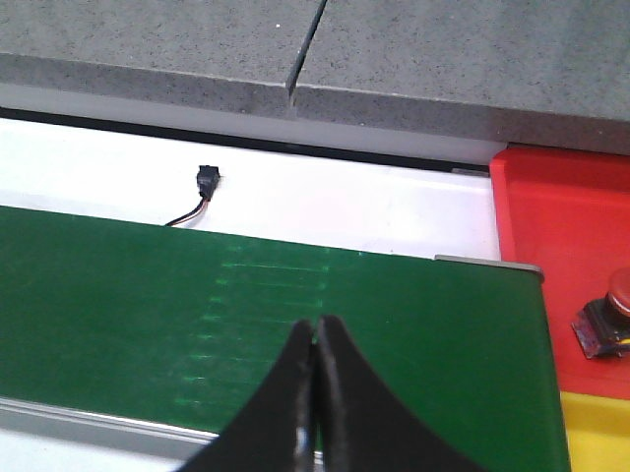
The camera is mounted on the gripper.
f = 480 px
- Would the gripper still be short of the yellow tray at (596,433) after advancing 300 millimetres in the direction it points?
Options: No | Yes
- No
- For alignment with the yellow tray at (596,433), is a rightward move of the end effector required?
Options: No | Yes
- Yes
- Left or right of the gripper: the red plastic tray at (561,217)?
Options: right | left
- right
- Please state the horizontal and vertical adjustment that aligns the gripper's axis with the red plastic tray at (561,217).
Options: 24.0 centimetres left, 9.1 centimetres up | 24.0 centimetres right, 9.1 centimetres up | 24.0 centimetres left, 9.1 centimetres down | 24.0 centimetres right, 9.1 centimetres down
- 24.0 centimetres right, 9.1 centimetres down
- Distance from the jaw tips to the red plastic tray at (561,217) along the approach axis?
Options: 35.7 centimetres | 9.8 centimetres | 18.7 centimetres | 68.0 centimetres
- 35.7 centimetres
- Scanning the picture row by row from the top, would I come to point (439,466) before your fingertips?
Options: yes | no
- no
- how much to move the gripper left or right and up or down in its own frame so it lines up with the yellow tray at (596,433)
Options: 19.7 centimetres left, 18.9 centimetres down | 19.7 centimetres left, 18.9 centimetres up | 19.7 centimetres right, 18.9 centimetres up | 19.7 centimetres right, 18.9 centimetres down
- 19.7 centimetres right, 18.9 centimetres down
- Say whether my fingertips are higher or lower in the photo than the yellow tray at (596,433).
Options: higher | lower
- higher
